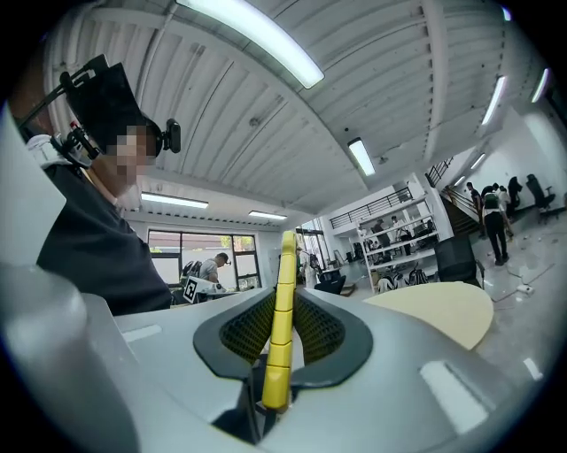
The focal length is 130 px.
Which is closer to where the photo was taken from, the point at (167, 246) or the point at (335, 202)?
A) the point at (335, 202)
B) the point at (167, 246)

B

Which is closer to where the photo was taken from, the point at (395, 202) or the point at (249, 265)?
A) the point at (249, 265)
B) the point at (395, 202)

A

Which is closer to where the photo was taken from, the point at (341, 188) or the point at (239, 221)?
A) the point at (239, 221)
B) the point at (341, 188)

B

